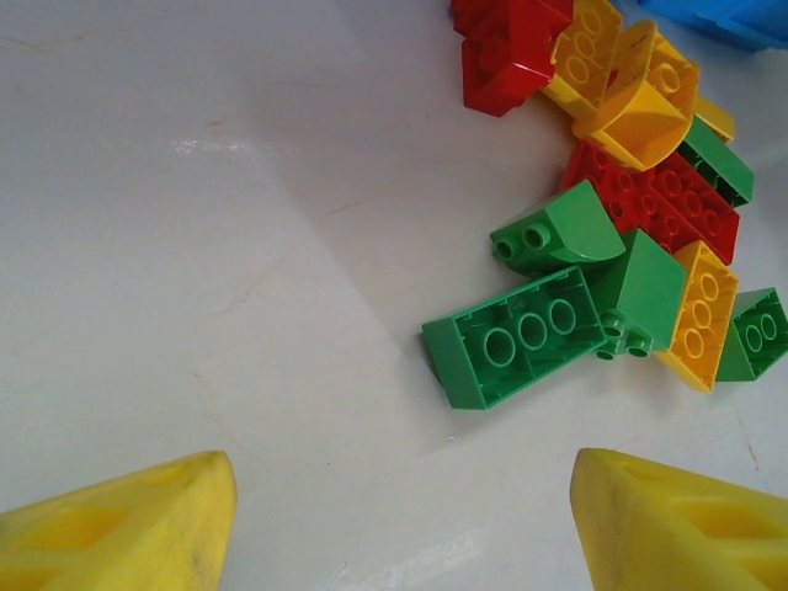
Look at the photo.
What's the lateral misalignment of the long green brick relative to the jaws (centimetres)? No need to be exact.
Right: 4 cm.
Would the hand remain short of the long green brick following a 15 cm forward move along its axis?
No.
